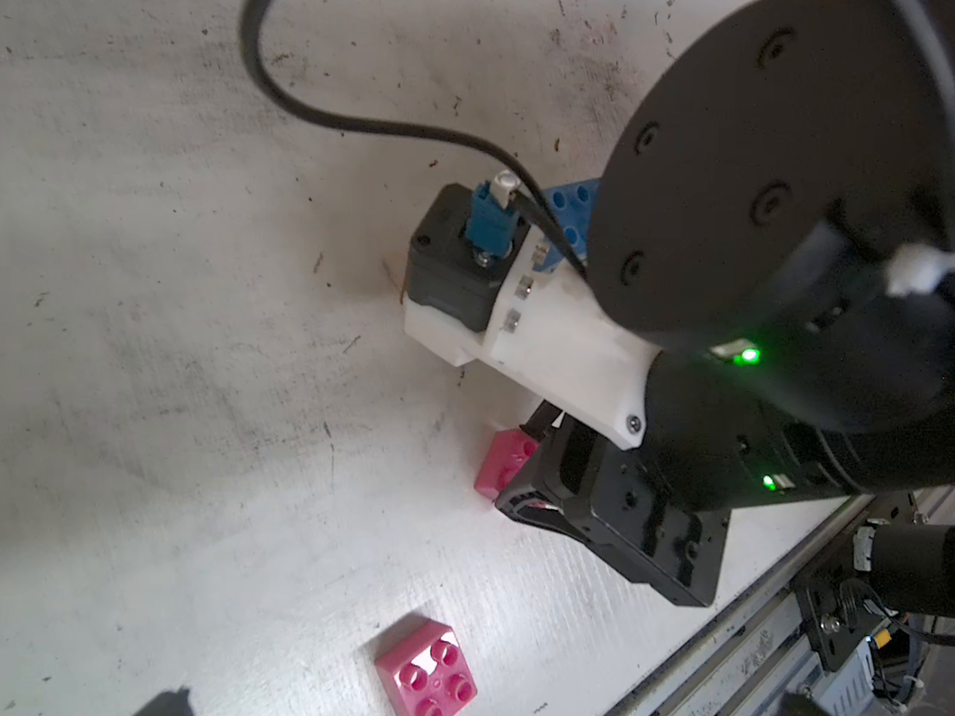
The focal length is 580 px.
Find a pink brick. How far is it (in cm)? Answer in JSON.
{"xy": [426, 675], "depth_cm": 23.9}
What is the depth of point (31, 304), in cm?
20.2
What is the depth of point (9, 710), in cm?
18.5
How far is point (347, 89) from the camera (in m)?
0.280
